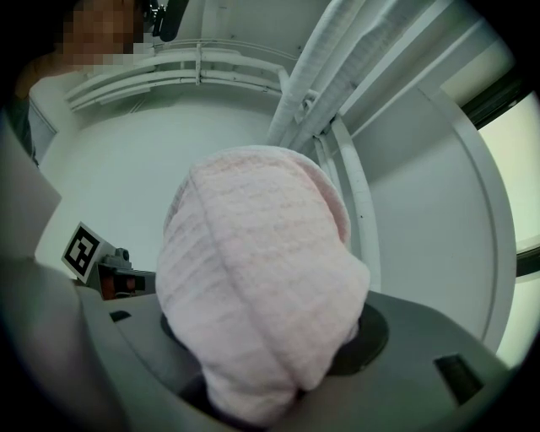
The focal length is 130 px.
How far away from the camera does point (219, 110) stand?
1084mm

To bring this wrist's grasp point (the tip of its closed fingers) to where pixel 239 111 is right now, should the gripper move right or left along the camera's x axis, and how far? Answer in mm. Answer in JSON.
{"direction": "left", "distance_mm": 350}

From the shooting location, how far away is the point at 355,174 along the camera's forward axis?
0.575 m

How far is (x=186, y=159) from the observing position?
83.7cm

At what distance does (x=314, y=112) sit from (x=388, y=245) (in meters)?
0.925

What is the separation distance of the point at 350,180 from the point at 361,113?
59.6 centimetres

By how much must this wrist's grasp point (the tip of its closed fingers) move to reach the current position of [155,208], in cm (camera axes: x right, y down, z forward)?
(-77.2, -9.5, 57.5)

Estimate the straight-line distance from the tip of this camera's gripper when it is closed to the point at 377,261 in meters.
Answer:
0.618

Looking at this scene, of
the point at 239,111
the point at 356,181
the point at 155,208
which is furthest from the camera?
the point at 239,111

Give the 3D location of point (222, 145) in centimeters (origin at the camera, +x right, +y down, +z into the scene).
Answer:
(-42.1, -59.5, 97.0)

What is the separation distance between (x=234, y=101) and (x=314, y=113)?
1.123m

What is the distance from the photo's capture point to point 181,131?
0.886 m

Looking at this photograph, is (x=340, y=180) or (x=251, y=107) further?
(x=251, y=107)

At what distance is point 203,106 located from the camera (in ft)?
3.406

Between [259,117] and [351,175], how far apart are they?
1215 mm

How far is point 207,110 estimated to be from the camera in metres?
1.032

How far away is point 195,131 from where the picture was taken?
927mm

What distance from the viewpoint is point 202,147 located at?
2.974 feet

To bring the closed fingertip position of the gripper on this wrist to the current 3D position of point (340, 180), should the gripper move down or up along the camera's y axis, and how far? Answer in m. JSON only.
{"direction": "up", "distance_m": 0.264}

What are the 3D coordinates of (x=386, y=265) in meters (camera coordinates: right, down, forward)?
(0.655, 0.288, 0.557)

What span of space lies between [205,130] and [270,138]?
62.6cm

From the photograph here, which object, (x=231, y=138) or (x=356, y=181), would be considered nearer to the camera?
(x=356, y=181)

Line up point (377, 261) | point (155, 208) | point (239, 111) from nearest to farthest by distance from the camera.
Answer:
point (377, 261), point (155, 208), point (239, 111)

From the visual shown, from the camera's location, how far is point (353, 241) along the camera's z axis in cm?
59.9

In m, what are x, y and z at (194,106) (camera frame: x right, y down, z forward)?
(-0.835, -1.175, 1.003)

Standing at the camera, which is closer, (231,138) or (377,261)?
(377,261)

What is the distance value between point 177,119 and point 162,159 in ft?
1.725
